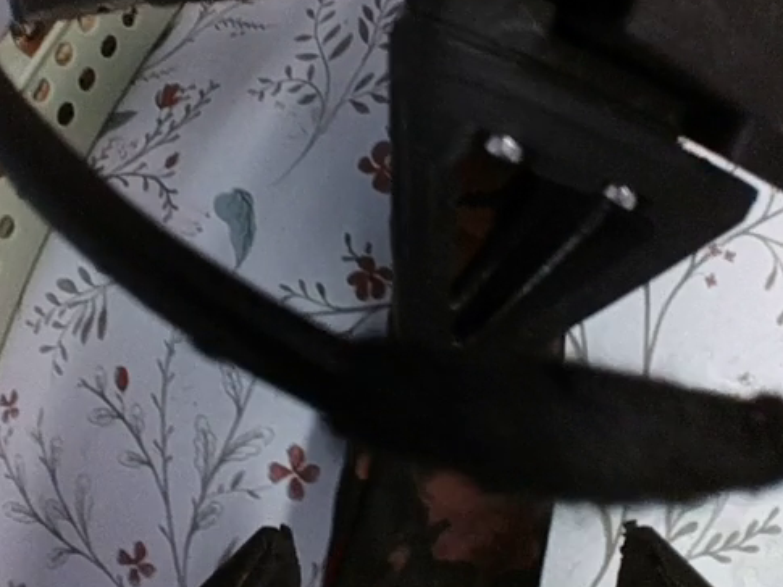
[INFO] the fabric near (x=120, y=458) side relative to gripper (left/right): left
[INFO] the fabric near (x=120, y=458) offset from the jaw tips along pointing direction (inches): 1.6
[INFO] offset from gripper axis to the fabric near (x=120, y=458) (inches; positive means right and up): [-4.0, -0.9]
